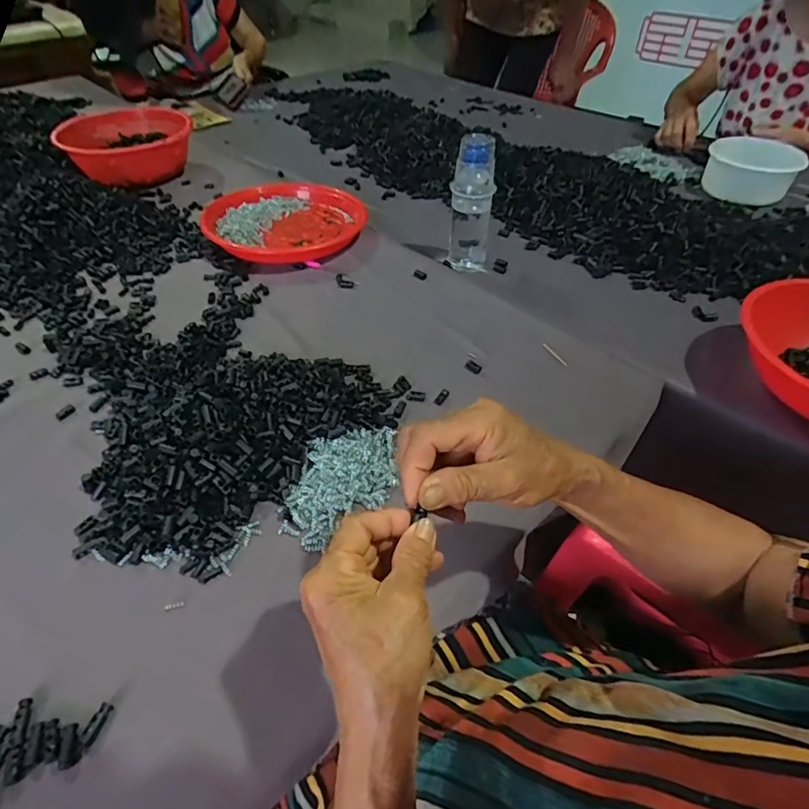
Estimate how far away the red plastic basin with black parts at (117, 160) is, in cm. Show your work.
Opposite edges: (50, 137), (190, 137)
Real size ~ 26.0 cm
Size in the image = 190 - 50 = 140 px
Focal length ~ 500 px
Depth = focal length * real size / size in the image = 500 * 26.0 / 140 = 92.9 cm
